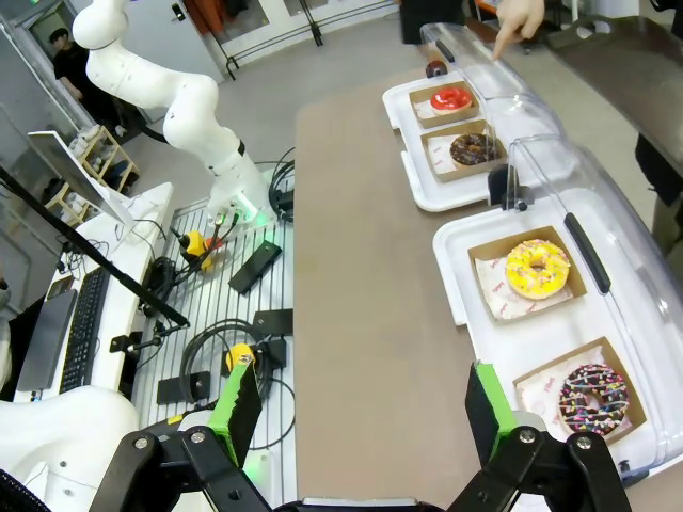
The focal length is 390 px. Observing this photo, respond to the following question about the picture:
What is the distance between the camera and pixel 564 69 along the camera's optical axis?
86.52 inches

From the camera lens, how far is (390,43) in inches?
123.59

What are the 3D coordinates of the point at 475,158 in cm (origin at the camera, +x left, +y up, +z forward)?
(-24.9, 19.9, 67.7)

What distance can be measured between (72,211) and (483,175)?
2863 millimetres

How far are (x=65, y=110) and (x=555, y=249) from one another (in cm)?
467.2

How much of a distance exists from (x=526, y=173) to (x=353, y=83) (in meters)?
2.657

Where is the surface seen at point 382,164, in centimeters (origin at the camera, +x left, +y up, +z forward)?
(-8.5, 20.9, 78.9)

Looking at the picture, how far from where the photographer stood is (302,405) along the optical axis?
0.542 meters

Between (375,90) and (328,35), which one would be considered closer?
(375,90)

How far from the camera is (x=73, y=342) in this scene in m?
0.913

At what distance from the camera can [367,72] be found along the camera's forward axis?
289.4 cm

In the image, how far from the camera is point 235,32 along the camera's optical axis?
3746 millimetres

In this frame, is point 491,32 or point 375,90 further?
point 491,32

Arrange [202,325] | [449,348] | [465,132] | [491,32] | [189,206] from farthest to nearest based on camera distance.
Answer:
[491,32]
[189,206]
[202,325]
[465,132]
[449,348]

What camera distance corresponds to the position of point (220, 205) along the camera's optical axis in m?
1.011

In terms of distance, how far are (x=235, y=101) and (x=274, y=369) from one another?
337.0cm

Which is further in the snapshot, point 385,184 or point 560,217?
point 385,184

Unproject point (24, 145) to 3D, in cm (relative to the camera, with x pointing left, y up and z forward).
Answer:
(278.1, 104.3, 243.4)

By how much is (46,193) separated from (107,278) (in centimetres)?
231.7

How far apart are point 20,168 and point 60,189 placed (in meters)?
0.606

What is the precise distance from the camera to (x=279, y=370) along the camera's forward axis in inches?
29.64

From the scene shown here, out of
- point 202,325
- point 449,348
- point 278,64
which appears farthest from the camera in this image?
point 278,64

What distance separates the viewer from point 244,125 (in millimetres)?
3048
